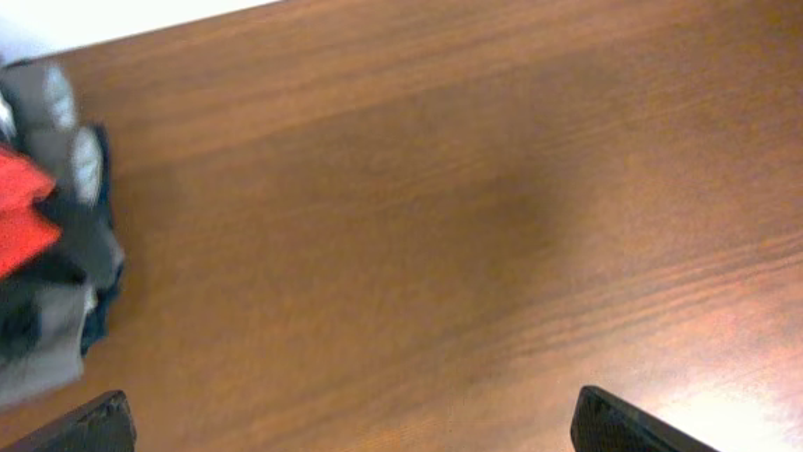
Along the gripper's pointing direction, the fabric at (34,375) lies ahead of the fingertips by 17 cm.
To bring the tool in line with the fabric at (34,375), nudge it left.
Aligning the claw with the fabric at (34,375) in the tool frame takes 22 cm to the left and 14 cm down.
